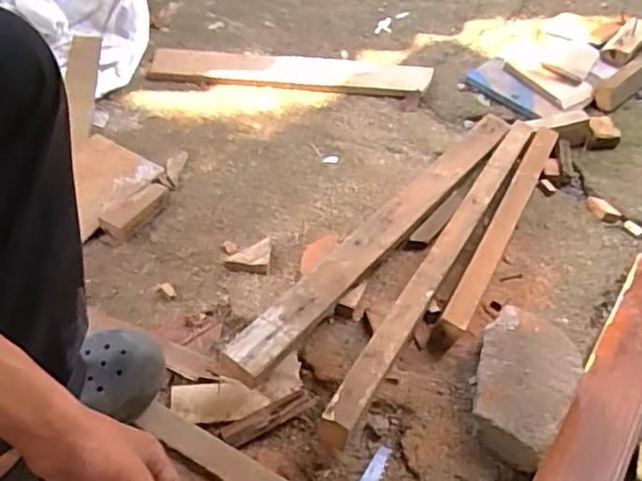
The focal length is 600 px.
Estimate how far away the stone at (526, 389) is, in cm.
81.6
